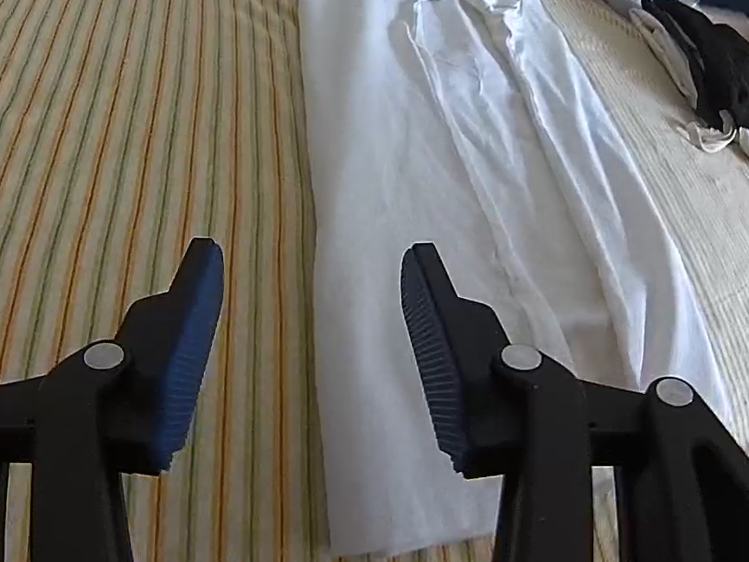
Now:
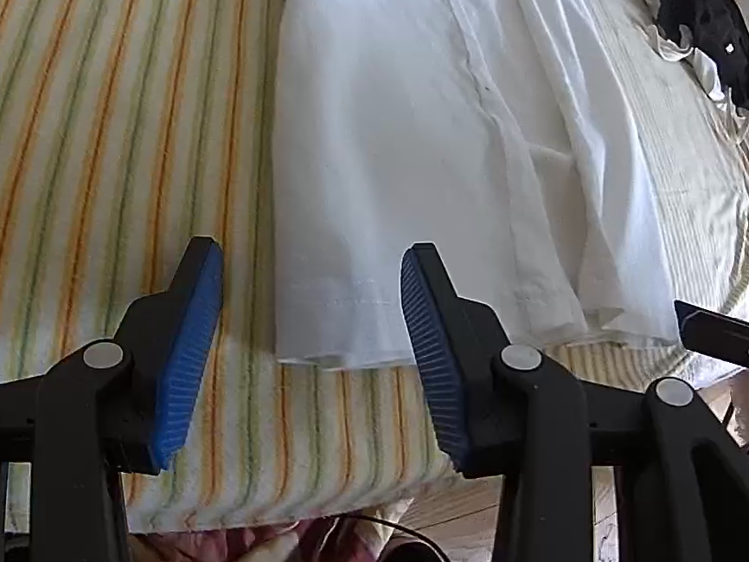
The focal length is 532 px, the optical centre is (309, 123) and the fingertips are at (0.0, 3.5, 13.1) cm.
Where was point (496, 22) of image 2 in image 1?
[524, 193]
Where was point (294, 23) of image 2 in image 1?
[325, 263]
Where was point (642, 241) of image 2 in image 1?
[689, 369]
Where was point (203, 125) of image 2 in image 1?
[255, 372]
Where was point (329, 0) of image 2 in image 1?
[357, 233]
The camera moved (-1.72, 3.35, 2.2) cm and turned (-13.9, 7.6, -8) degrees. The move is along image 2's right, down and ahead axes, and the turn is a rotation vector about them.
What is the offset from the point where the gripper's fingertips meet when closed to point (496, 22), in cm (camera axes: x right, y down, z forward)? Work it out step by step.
Same point in image 1: (524, 193)
Lens distortion: too large to triangulate
Estimated depth ~ 24.2 cm
Right of the camera ~ 9.0 cm
Down from the camera ~ -4.9 cm
Offset = (right, down, depth) - fingertips = (9.0, -4.9, 24.2) - (0.0, 3.5, 13.1) = (9.0, -8.4, 11.1) cm
Between the fingers? no
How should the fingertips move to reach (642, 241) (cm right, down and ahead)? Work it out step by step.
Same point in image 1: (689, 369)
Lens distortion: too large to triangulate
Estimated depth ~ 20.9 cm
Right of the camera ~ 15.5 cm
Down from the camera ~ 5.5 cm
Offset = (right, down, depth) - fingertips = (15.5, 5.5, 20.9) - (0.0, 3.5, 13.1) = (15.5, 2.0, 7.8) cm
Between the fingers? no
